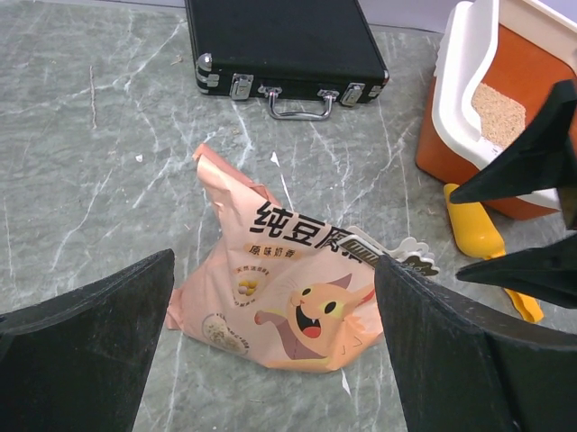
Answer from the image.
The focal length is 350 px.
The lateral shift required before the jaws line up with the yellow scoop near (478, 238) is 27 cm right.
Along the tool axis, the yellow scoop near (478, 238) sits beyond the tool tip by 21 cm.
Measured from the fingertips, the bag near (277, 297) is 16 cm away.
